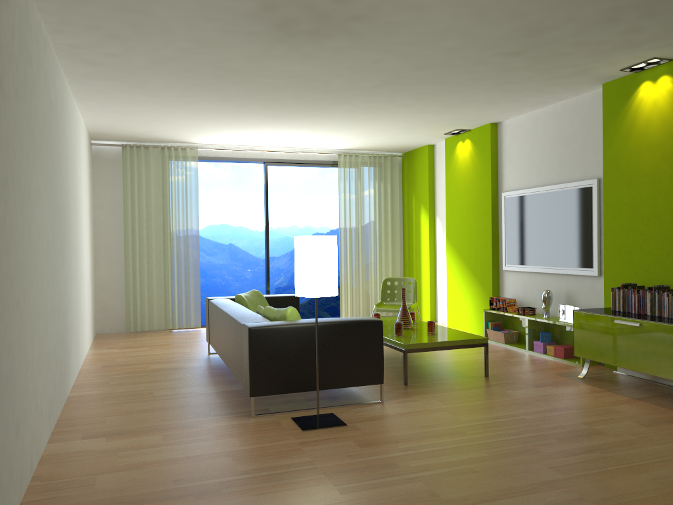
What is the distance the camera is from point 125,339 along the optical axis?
7.49 m

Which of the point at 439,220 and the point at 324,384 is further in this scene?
the point at 439,220

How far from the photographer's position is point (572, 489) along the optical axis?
9.12 feet

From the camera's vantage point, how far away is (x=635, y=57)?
4.64m

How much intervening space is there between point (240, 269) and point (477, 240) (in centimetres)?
855

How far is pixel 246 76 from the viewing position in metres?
5.00

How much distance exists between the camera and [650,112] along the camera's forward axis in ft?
16.1

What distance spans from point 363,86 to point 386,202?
3993 mm

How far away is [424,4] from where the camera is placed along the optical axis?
355 cm

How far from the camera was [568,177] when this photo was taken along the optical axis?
236 inches

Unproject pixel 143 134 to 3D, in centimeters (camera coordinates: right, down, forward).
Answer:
(-249, -152, 751)

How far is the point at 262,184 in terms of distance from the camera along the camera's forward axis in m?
15.0

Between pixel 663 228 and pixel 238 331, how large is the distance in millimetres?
3558

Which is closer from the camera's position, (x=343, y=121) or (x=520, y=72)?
(x=520, y=72)

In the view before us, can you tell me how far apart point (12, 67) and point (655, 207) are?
4.74 metres

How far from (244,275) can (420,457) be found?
12.0m

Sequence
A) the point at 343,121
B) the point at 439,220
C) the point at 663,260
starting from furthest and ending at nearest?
the point at 439,220
the point at 343,121
the point at 663,260

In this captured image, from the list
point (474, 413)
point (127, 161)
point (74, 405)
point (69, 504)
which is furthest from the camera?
point (127, 161)

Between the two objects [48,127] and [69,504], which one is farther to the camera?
[48,127]

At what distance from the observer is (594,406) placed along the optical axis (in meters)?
4.17

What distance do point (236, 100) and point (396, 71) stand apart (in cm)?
175

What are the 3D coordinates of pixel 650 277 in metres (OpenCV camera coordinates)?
(2.67, 0.21, 4.94)

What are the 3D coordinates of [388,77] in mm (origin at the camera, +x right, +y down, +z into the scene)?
(456, -1529, 5088)
